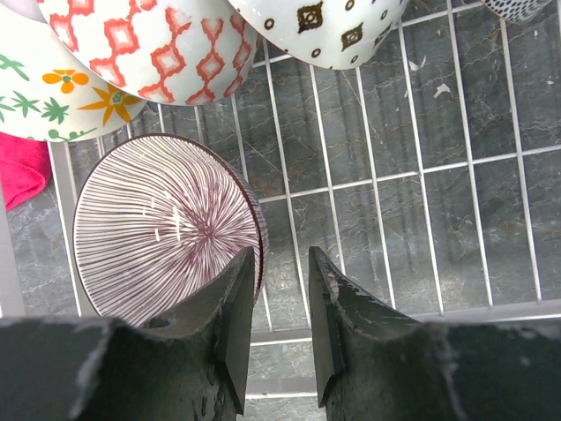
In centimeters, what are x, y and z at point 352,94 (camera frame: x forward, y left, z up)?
(24.3, -5.1, 8.2)

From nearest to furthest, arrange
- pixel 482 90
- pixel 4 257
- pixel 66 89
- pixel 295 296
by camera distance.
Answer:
pixel 66 89, pixel 4 257, pixel 482 90, pixel 295 296

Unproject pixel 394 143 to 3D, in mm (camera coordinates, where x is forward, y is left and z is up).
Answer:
(239, -80, 47)

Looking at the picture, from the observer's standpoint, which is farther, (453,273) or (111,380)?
(453,273)

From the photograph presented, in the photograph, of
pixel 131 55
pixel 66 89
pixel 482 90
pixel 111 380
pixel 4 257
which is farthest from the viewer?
pixel 482 90

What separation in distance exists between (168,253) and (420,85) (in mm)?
200

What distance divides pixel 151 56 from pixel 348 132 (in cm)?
14.2

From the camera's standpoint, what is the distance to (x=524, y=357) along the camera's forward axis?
0.031m

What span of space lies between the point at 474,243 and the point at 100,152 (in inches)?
11.87

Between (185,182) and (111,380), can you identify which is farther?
(185,182)

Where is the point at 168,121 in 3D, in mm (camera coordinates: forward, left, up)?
(277, 90, 72)

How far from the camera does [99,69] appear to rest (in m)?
0.159

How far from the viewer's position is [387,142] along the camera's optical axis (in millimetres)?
240

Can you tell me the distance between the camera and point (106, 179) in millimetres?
193

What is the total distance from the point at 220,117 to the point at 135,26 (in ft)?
0.410

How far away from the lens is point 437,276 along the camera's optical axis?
24.0cm

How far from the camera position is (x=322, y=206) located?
0.835 ft

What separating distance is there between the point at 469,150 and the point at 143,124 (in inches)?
9.76

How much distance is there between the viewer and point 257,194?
0.265 metres

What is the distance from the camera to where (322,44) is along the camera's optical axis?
0.482 ft

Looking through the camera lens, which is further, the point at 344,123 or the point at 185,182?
the point at 344,123

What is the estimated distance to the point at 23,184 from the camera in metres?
0.303

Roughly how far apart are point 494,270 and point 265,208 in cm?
16.7
